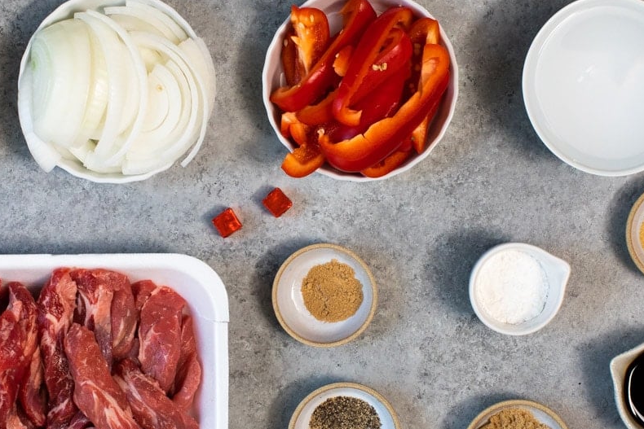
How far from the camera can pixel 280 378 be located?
2.56 m

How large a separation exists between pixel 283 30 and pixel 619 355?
148 centimetres

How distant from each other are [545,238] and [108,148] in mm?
1455

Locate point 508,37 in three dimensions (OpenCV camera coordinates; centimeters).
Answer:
(61, -59, 261)

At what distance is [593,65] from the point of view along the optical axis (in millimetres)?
2504

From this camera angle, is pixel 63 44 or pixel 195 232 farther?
pixel 195 232

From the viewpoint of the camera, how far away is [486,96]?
260 centimetres

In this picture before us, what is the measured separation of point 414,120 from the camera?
229 cm

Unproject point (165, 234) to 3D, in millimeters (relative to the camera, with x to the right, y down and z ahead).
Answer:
(-525, 65, 2530)

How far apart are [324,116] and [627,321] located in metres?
1.25

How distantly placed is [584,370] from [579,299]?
240 millimetres

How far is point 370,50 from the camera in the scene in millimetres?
2229

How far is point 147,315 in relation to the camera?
2356mm

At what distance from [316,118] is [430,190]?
51 cm

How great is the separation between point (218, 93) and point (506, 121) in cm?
96

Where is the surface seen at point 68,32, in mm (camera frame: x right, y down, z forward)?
(-736, -530, 2187)

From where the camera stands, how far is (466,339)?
260 cm

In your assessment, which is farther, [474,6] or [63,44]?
[474,6]

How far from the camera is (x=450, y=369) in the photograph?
260 cm

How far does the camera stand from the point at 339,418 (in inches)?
98.5
